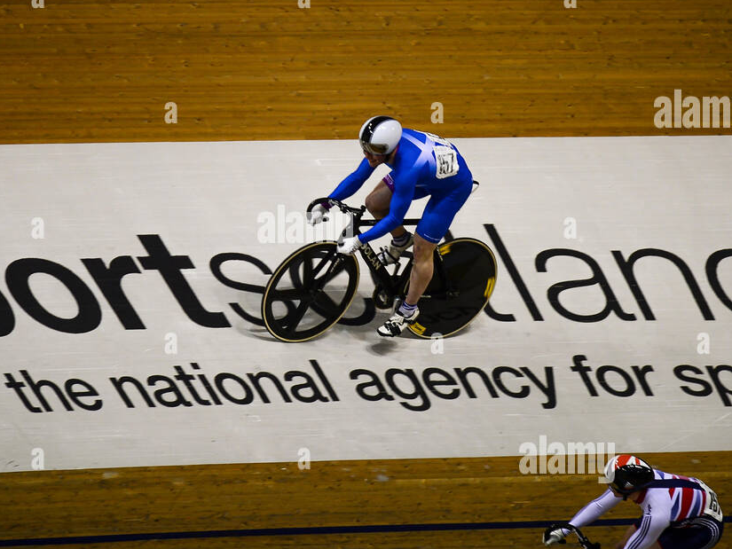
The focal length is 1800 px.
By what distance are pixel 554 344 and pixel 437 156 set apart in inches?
79.8

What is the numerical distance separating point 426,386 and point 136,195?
7.44 feet

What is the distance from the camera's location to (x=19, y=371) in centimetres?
1159

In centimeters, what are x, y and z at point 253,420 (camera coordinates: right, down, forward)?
(-73, 95, 1167)

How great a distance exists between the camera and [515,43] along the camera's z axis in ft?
39.3

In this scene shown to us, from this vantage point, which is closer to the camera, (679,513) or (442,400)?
(679,513)

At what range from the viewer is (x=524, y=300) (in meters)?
11.8

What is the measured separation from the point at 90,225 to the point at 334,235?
160 cm

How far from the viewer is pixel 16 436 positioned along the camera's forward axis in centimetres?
1153

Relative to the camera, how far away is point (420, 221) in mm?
10884

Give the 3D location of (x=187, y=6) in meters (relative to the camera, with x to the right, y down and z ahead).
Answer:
(-1.17, -1.76, 11.82)

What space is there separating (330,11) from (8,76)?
2.16 m

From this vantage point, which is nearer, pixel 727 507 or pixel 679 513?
pixel 679 513

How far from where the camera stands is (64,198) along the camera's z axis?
11.7m

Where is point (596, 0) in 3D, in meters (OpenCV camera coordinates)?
(1.52, -1.81, 11.98)

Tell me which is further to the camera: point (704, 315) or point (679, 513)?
point (704, 315)

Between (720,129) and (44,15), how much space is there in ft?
14.8

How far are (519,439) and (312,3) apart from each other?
3.16m

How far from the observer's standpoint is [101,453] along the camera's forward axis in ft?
38.0

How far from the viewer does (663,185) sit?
39.3ft

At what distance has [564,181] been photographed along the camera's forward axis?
1192cm
